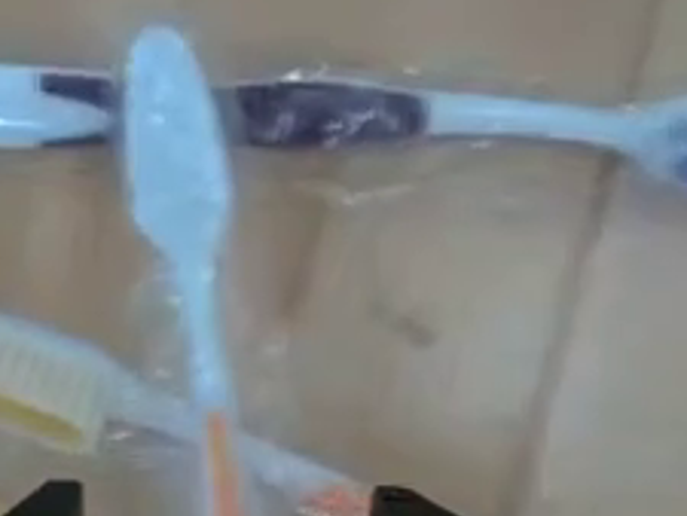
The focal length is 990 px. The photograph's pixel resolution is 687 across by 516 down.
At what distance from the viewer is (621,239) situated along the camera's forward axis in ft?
0.570

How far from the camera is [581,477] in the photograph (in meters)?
0.169

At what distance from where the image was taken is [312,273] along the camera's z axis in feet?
0.543

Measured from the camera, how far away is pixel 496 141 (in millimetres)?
172

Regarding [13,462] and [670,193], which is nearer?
[13,462]

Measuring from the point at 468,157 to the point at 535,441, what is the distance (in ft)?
0.156

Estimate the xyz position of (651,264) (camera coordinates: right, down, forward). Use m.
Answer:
(0.048, 0.002, 0.174)

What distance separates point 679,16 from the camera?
0.179m

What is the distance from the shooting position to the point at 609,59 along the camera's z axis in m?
0.177

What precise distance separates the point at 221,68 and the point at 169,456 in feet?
0.211

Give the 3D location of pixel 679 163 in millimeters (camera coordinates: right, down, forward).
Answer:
(53, -15, 176)

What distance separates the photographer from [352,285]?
166 millimetres

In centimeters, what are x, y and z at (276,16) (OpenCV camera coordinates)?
(-1.2, -3.9, 16.9)

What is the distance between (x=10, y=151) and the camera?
159 millimetres

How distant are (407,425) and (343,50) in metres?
0.062

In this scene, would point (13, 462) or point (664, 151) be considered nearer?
point (13, 462)

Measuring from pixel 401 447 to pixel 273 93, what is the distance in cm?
6.2

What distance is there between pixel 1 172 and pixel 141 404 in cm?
4.5

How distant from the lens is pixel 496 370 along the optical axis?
0.169m

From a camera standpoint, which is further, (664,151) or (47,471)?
(664,151)

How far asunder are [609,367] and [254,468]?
0.196 feet
